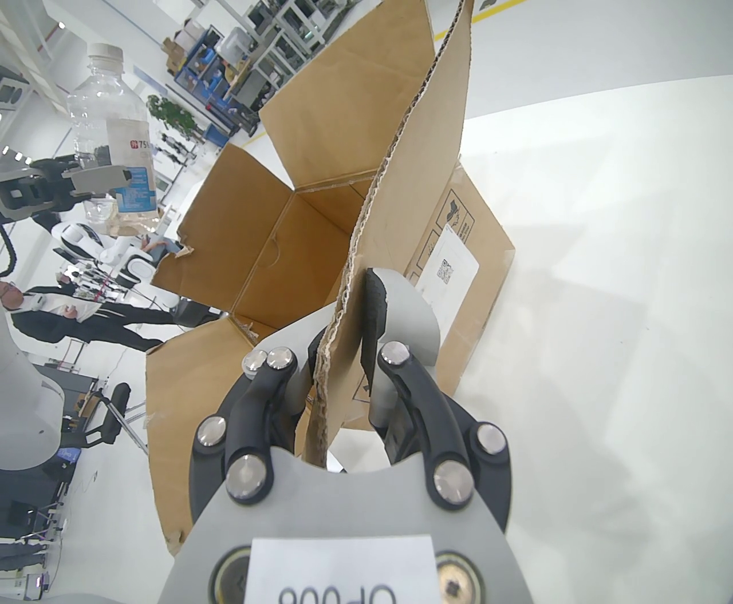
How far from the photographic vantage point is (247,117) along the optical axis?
4.649 metres

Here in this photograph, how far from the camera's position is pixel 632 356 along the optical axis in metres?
0.215

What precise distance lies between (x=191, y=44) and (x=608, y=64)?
6.218m

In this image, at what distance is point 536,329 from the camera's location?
10.79 inches

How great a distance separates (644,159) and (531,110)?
0.597ft

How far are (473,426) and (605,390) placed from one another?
0.787ft

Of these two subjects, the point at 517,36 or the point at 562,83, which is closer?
the point at 562,83

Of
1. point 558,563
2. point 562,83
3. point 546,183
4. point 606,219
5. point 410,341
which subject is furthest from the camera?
point 562,83

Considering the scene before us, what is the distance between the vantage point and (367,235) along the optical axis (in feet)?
0.366

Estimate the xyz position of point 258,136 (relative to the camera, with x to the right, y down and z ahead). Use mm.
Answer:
(-1580, -2491, 4337)

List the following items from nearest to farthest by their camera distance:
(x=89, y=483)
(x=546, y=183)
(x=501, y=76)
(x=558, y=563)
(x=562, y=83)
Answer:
(x=558, y=563) < (x=546, y=183) < (x=562, y=83) < (x=501, y=76) < (x=89, y=483)

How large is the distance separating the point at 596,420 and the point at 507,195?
0.907 feet

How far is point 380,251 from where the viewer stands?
0.123 m

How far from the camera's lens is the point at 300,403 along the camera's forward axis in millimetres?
84

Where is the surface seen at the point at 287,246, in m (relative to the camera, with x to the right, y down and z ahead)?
(-0.110, -0.071, 0.435)

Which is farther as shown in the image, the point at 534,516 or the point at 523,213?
the point at 523,213

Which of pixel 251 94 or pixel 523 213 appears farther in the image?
pixel 251 94

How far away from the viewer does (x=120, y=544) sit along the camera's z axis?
197.4 cm

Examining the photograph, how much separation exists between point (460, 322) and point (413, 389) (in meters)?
0.194

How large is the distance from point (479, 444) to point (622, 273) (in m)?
0.288

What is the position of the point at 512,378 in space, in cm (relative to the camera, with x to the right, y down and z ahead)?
(15.8, 8.9, 27.1)

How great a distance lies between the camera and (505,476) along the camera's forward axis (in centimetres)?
6.1

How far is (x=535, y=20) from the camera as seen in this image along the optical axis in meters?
1.488
